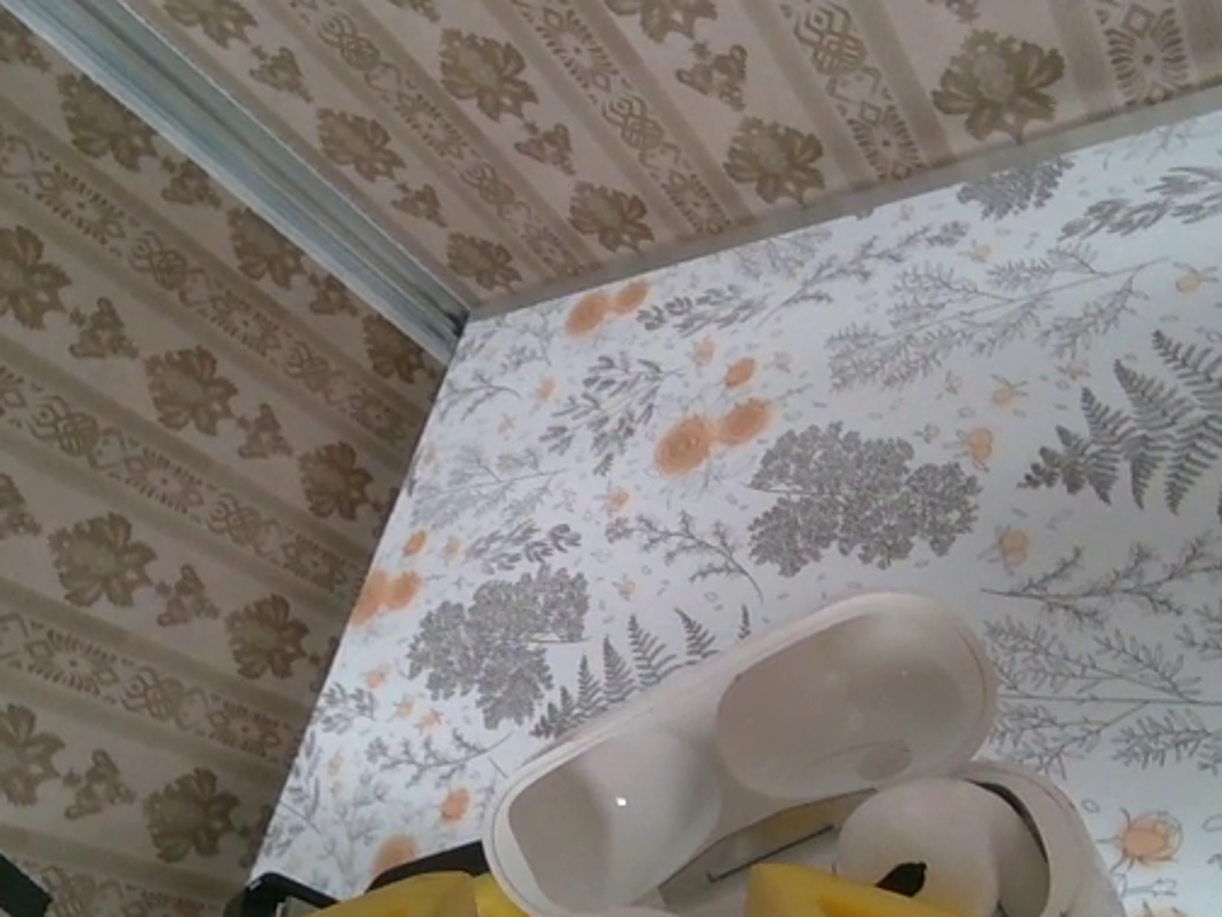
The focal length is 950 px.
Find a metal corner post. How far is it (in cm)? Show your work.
Location: (233, 141)
Edge pixels: (204, 168), (251, 110)
Span in pixels = sqrt((251 - 204)**2 + (168 - 110)**2) = 75 px
Actual span ~ 5.7 cm
Depth = focal length * actual span / span in pixels = 950 * 5.7 / 75 = 72.2 cm
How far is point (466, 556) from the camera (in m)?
0.659
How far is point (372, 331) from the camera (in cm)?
82.8
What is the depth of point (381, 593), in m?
0.703
